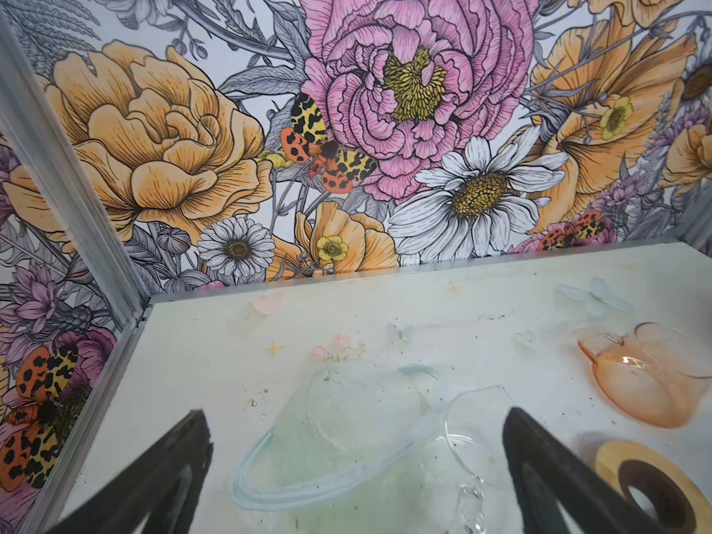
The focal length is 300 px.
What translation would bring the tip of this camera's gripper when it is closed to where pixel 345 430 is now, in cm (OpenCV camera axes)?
(-1.3, 13.6, 27.2)

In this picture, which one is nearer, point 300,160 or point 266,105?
point 266,105

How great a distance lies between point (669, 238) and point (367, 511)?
34.50 inches

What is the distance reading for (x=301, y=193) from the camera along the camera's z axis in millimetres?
495

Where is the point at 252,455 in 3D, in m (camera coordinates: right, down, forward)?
(-0.116, 0.199, 0.347)

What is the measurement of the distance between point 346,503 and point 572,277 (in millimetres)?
545

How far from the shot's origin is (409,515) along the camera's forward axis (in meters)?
0.308

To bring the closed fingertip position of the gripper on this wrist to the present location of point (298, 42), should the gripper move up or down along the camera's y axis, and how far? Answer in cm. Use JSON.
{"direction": "up", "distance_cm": 31.7}

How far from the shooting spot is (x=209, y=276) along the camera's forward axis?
561 millimetres

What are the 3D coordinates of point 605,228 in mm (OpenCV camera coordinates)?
(562, -81, 668)

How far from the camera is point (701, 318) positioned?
50.4 cm

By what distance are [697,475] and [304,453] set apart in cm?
43.6

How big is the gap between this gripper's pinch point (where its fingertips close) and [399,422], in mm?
313

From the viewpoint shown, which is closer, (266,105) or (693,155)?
(266,105)

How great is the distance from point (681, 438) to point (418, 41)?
22.34 inches

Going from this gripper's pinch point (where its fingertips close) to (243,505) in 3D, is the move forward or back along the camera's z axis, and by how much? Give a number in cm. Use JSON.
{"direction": "forward", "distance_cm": 21.8}

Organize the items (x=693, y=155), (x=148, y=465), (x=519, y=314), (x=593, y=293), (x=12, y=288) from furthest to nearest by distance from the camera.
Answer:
(x=693, y=155) → (x=593, y=293) → (x=519, y=314) → (x=12, y=288) → (x=148, y=465)

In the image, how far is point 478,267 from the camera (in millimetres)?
600

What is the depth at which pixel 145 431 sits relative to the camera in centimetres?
36.4

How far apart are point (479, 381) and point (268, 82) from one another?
0.475 metres

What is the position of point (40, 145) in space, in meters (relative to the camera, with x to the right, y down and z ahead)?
(-0.389, -0.141, 0.368)

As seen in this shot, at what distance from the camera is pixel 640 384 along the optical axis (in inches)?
16.33

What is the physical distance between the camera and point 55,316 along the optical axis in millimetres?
395

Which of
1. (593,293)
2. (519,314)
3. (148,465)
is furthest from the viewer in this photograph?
(593,293)

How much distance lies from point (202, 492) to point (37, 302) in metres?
0.296

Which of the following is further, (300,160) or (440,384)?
(300,160)

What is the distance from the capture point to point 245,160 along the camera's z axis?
1.476ft
